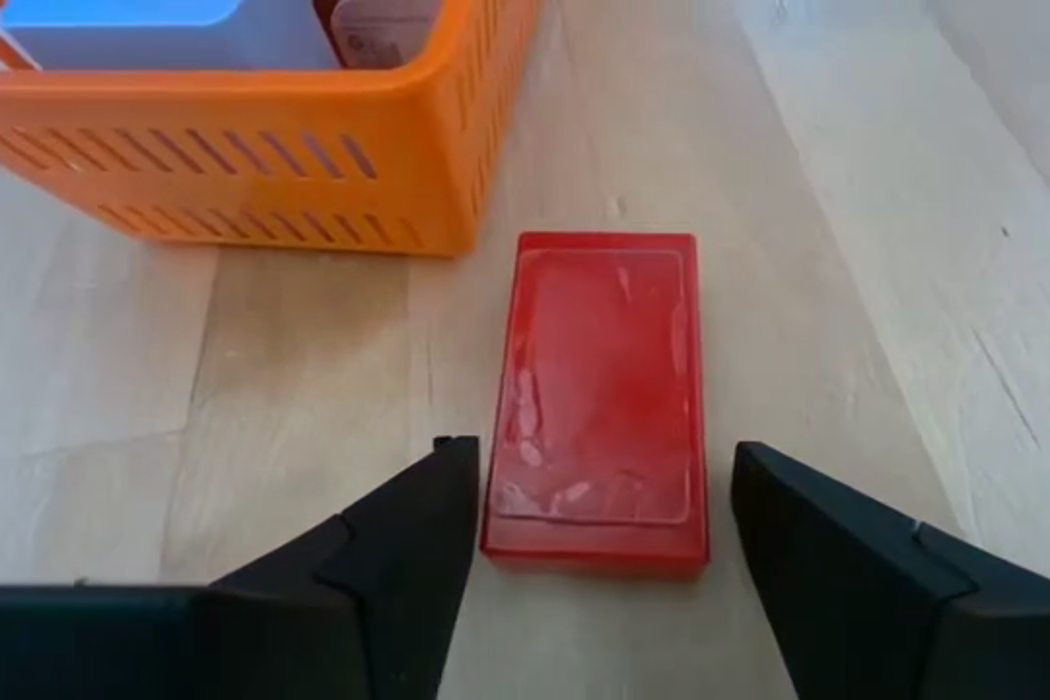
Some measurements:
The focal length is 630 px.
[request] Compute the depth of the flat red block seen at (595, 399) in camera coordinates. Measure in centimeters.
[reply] Around 10.5 cm.
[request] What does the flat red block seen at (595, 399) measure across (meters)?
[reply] 0.034 m
